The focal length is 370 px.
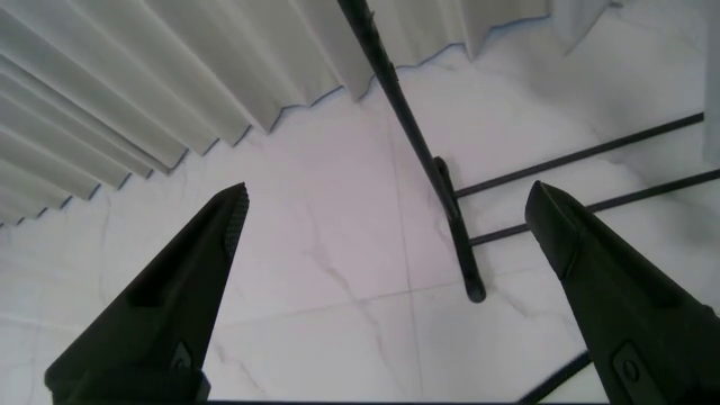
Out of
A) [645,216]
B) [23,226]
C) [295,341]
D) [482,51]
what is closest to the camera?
[645,216]

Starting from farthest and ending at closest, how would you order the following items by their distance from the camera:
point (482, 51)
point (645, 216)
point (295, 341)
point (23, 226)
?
point (23, 226) > point (482, 51) > point (295, 341) > point (645, 216)

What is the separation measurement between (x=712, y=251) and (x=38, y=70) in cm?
183.6

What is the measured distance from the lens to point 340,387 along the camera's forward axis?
85.4 cm

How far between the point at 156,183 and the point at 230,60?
0.685 metres

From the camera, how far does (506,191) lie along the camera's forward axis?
92.9 centimetres

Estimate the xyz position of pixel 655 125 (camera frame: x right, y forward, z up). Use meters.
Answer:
(0.708, 0.861, 0.188)

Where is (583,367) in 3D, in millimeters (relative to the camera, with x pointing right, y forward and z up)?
(429, 690, -310)

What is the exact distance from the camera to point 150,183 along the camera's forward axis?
1.605 meters

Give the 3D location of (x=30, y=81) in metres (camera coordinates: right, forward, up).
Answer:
(-1.068, 1.182, 0.402)

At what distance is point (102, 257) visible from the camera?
4.847 feet

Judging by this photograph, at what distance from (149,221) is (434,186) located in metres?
1.244

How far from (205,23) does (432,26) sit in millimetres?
732

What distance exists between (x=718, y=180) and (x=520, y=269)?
0.434 meters

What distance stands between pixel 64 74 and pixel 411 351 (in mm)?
1374

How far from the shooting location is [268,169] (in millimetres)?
1338

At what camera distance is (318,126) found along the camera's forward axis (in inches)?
52.97

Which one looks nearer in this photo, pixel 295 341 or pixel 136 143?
pixel 295 341

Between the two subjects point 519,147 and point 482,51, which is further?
point 482,51

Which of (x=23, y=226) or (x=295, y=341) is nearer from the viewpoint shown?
(x=295, y=341)

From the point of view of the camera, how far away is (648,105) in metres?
0.893

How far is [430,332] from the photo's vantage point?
2.750 ft

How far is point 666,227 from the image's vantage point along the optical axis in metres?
0.750
